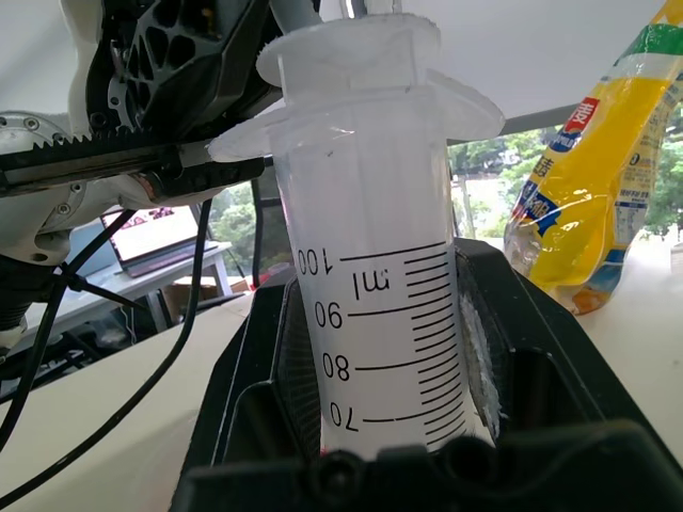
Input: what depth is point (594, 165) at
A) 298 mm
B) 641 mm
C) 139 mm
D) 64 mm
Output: A
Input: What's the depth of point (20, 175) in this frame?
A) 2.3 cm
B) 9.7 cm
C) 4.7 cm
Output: B
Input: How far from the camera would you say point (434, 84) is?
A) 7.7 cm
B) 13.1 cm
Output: A
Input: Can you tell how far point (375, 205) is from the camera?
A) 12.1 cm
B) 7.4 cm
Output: B
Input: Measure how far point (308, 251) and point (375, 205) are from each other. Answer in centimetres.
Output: 1.6 cm
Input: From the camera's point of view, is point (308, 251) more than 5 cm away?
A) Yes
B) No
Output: A
